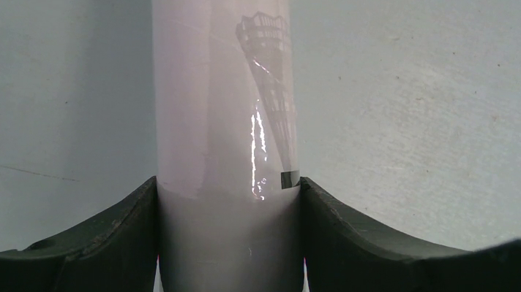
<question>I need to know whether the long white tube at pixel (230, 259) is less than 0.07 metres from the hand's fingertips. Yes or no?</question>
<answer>yes</answer>
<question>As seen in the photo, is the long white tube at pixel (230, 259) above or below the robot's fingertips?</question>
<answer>below</answer>
